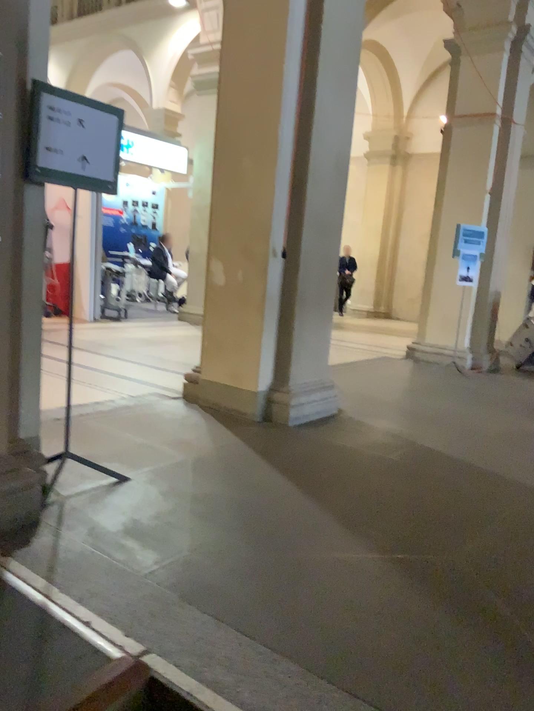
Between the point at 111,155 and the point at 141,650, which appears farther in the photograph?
the point at 111,155

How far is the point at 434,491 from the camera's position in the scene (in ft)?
10.5

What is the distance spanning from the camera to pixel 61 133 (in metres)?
2.57

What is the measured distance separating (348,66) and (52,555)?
3645 millimetres

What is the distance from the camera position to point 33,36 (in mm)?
2484

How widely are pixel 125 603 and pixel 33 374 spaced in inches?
48.5

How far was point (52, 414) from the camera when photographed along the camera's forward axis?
12.6ft

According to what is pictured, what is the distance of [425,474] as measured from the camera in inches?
137

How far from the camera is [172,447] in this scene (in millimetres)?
3602

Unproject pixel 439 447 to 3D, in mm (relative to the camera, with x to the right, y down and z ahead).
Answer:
(1177, 645, 4059)

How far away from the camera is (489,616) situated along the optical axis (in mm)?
2057

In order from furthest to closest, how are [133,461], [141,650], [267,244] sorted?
[267,244] > [133,461] > [141,650]

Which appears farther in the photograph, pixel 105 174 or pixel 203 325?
pixel 203 325

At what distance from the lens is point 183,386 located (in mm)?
4797

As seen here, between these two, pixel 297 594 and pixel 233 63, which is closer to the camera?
pixel 297 594

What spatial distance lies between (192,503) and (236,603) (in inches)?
33.2

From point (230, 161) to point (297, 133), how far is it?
52cm

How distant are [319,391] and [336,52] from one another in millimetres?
2451

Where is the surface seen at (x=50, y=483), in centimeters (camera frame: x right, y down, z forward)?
(-104, 62, 282)

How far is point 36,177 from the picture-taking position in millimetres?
2496

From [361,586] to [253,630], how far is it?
0.51 metres

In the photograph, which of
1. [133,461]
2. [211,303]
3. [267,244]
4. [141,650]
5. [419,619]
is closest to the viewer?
[141,650]

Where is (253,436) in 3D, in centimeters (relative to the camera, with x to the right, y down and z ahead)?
(-10, 56, 401)
